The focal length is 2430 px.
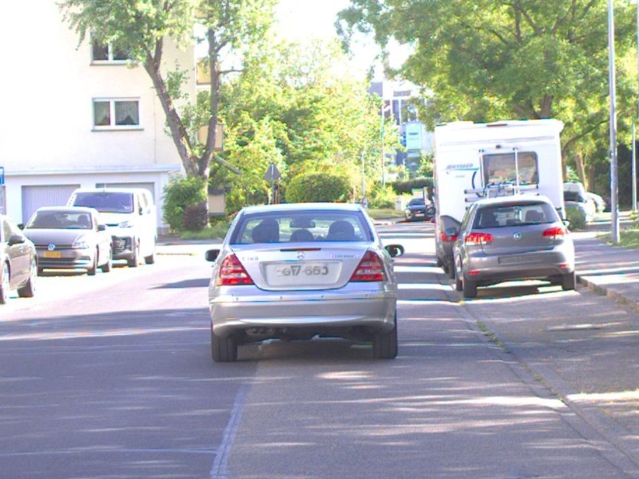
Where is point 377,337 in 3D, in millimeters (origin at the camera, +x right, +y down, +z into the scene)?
(514, 863, 21502)

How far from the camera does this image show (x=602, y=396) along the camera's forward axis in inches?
715

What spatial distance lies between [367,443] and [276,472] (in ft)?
5.54

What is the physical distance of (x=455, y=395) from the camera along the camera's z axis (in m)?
18.5

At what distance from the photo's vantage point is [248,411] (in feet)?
57.0

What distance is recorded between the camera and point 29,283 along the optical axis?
38.1 m

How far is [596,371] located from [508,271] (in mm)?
16012

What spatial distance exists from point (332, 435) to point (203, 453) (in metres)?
1.21

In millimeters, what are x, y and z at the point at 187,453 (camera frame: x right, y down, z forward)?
(-797, 1282, 14668)

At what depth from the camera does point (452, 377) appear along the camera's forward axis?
67.1ft

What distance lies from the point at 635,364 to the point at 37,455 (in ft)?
26.9

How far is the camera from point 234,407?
1796cm

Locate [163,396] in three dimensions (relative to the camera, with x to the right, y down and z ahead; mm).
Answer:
(-1213, 1215, 18898)

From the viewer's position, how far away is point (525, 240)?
36.5 m

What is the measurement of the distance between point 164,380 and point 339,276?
1735 mm

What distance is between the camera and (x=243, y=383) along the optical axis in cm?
2022

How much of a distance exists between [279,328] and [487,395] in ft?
9.01

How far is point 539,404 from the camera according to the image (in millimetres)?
17757
